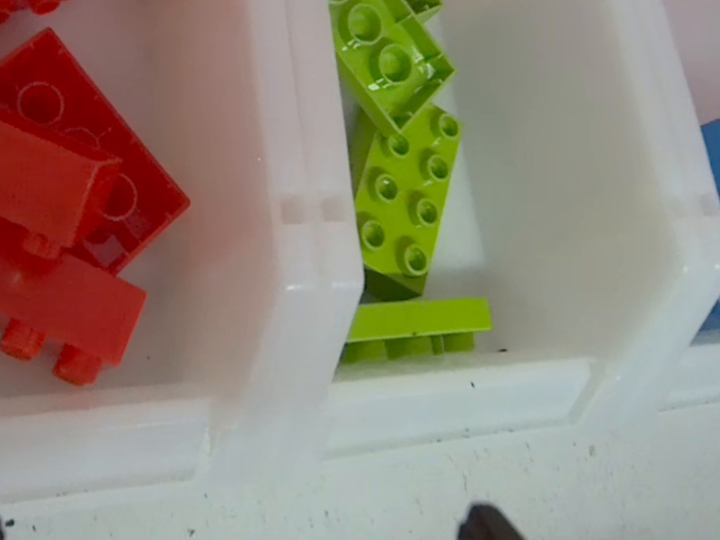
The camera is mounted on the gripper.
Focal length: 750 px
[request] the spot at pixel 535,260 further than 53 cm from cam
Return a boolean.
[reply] False
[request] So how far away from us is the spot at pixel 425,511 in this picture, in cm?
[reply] 27 cm.
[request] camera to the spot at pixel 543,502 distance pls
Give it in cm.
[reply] 29 cm.
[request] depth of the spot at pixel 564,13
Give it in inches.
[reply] 10 in.
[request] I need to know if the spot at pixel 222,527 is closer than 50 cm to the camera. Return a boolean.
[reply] True
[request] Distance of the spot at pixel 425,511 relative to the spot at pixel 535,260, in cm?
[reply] 8 cm.
